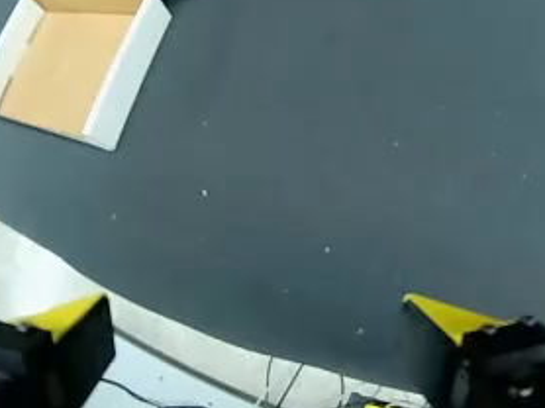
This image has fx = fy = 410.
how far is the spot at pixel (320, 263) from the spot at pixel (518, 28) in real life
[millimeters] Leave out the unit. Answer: 250
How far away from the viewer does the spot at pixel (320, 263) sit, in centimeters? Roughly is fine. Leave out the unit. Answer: 28
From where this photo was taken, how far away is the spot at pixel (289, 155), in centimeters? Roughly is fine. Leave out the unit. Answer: 30
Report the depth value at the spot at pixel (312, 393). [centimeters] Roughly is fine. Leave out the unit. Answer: 94
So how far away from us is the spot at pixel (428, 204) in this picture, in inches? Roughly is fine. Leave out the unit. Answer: 11
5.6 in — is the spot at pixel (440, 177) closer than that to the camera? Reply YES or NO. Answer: NO
